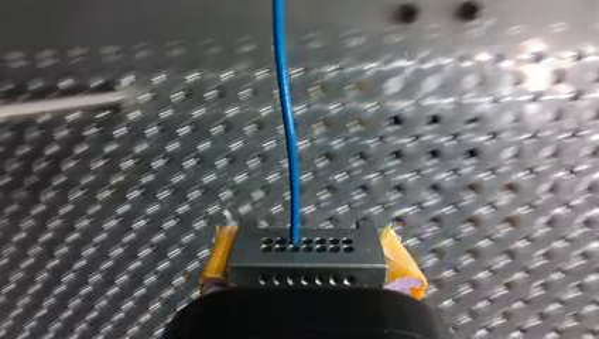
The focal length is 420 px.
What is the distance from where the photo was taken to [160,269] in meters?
0.282

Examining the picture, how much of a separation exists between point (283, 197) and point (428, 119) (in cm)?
9.4

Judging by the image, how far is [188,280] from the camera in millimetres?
282

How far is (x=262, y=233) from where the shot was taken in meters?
0.122

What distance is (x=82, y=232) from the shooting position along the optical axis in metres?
0.283

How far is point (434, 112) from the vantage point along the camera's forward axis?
0.230 meters

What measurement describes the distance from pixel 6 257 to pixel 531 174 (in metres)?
0.343

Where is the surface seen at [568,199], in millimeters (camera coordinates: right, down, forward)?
(146, 10, 233)

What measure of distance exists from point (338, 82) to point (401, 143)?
0.049m

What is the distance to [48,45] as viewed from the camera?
0.812ft

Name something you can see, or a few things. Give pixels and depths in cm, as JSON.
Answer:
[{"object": "black connector", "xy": [307, 249], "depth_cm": 11.6}]

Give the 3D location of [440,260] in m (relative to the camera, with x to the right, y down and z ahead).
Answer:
(0.082, 0.047, 0.253)

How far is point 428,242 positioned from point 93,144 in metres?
0.211

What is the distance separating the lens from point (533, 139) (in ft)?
0.744

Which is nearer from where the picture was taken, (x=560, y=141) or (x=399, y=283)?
(x=399, y=283)

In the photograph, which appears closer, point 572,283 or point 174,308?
point 572,283

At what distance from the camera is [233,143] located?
0.250 meters

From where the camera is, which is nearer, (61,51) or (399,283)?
(399,283)
